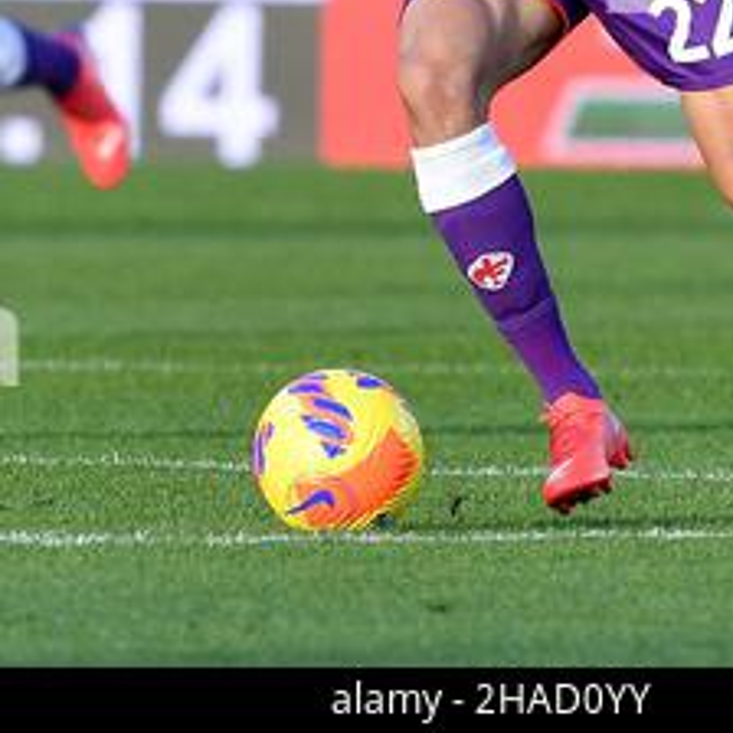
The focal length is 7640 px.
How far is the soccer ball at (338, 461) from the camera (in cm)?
1420.3
